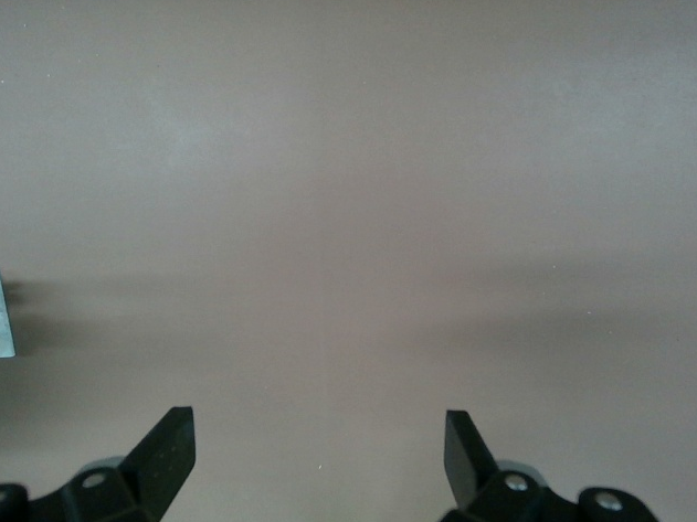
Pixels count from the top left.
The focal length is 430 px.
Find the distance between point x=32, y=135 and the camera. I need it in centimeters.
Approximately 54.0 centimetres.
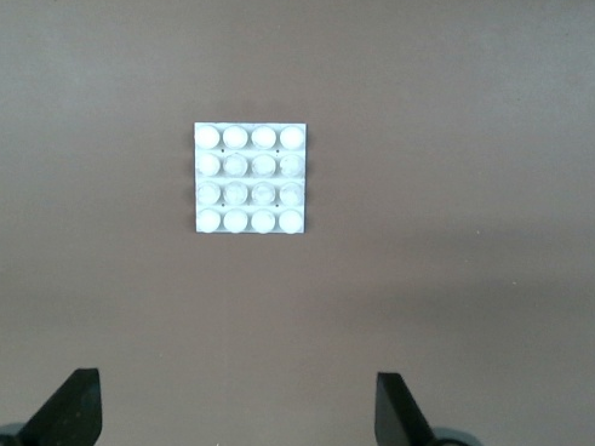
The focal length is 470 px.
Find the distance between point x=486, y=394 and the camera. I need it in centimeters.
Approximately 60.9 centimetres.
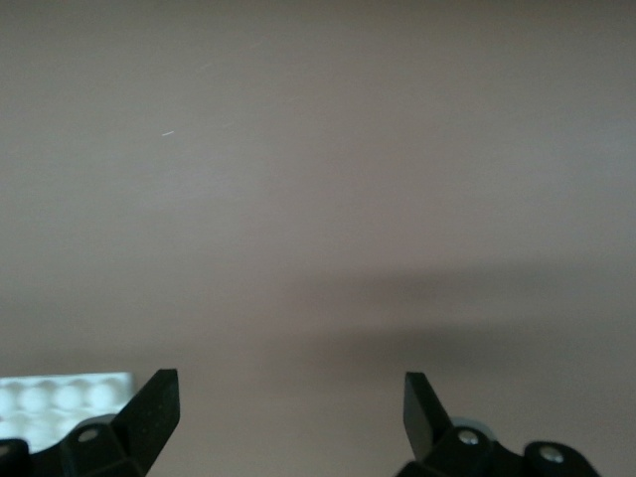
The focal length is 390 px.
Find the distance between point x=541, y=267 and the camera. I need it in centimeters.
Approximately 36.7 centimetres.
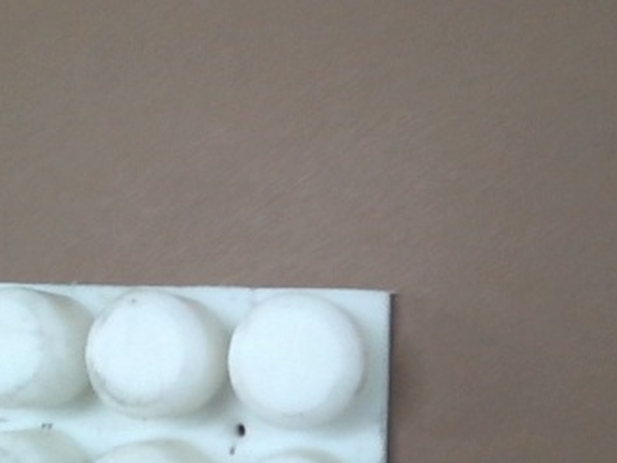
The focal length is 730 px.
Find the distance between point x=510, y=369 and the camera. I need it in centimeters.
Approximately 15.4 centimetres.
